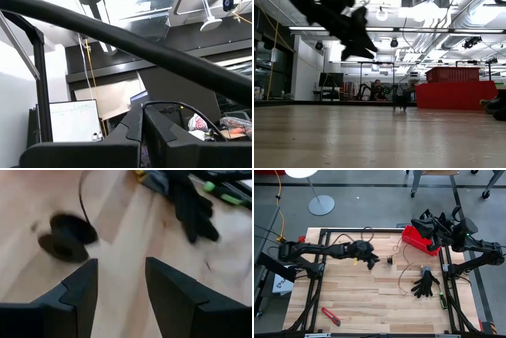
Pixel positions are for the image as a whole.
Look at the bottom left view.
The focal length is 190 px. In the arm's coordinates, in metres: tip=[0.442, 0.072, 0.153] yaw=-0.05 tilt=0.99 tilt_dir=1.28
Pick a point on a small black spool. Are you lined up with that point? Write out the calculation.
Small black spool: at (66, 236)
Spot straight below the gripper: (66, 318)
Gap right in the picture ≈ -0.018 m
Gap up in the picture ≈ 0.085 m
Picture right, in the arm's axes = (cos(yaw), sin(yaw)) = (cos(-0.05), sin(-0.05)) = (0.999, -0.050)
Picture up, in the arm's axes = (-sin(yaw), cos(yaw)) = (0.050, 0.999)
Move = gap right × picture right + gap up × picture up = -0.018 × (0.999, -0.050) + 0.085 × (0.050, 0.999) = (-0.014, 0.086) m
Target = tip + move = (0.442, 0.072) + (-0.014, 0.086) = (0.428, 0.158) m
Length of the move = √((-0.014)² + 0.086²) = 0.087 m
Lined up (within 0.02 m)? 0.087 ≥ 0.02, so no
